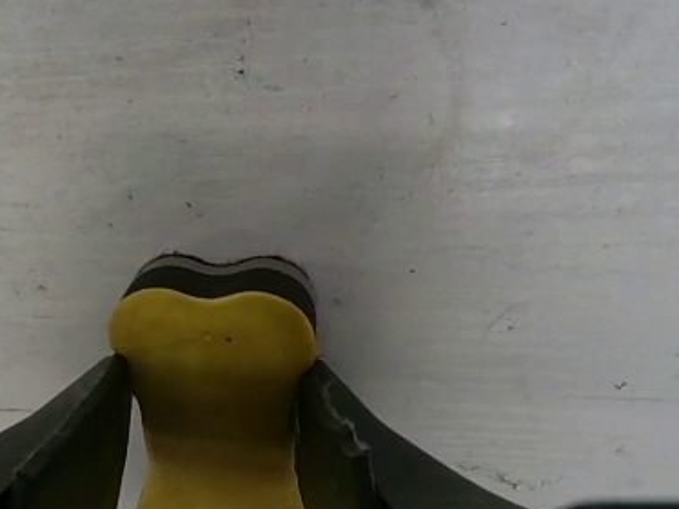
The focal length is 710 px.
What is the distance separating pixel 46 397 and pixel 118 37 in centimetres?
8.6

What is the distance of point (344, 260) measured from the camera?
0.145 m

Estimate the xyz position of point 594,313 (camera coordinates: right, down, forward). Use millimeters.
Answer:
(51, 12, 150)

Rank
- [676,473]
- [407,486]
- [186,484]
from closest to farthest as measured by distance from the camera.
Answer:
[407,486] → [186,484] → [676,473]

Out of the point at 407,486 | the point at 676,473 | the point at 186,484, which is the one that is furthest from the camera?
the point at 676,473

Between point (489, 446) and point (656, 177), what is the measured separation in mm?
68

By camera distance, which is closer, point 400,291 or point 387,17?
point 387,17

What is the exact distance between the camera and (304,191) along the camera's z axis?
13.9 centimetres

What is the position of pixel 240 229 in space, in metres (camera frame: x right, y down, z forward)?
(-0.020, -0.005, 0.142)

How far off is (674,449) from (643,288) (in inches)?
1.69

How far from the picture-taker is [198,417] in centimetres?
13.9

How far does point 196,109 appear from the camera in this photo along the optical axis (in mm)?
132

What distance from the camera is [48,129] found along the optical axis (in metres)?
0.133

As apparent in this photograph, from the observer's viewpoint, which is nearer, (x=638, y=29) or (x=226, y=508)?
(x=638, y=29)

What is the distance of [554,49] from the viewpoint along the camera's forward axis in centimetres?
12.8

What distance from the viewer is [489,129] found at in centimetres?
13.4

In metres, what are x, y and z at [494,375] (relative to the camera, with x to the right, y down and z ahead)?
(0.033, 0.026, 0.157)

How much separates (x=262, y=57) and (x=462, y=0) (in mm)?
35

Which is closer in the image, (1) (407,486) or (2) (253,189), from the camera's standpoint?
(1) (407,486)

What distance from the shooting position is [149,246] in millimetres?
143

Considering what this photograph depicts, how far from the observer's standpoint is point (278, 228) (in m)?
0.142

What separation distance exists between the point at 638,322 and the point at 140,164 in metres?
0.104
